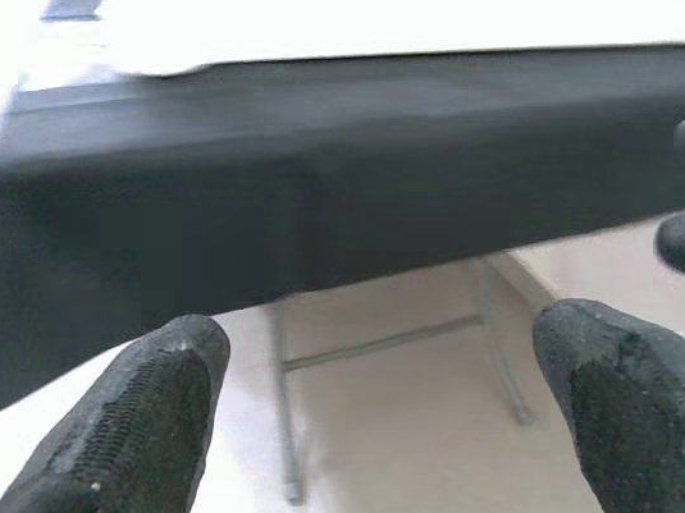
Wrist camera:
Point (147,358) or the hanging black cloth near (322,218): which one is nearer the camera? point (147,358)
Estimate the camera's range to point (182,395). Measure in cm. 7.9 centimetres
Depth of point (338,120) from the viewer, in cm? 33.1 centimetres
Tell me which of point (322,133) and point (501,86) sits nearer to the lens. point (322,133)
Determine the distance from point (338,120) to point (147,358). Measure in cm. 27.3 centimetres
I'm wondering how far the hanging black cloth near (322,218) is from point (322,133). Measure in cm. 5.3 centimetres
